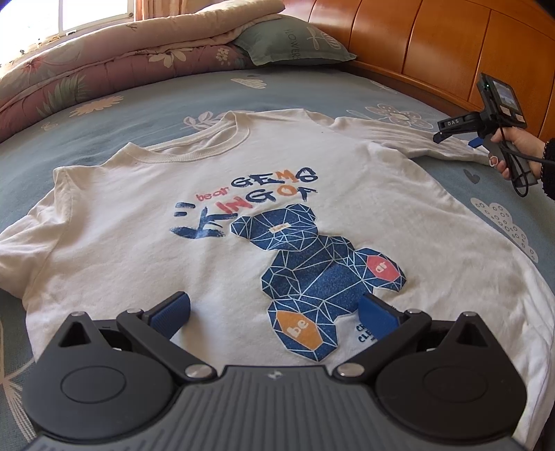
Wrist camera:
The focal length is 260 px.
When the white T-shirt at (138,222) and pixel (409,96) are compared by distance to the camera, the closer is the white T-shirt at (138,222).
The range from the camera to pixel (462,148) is 38 cm.
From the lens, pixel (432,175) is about 30 cm away.
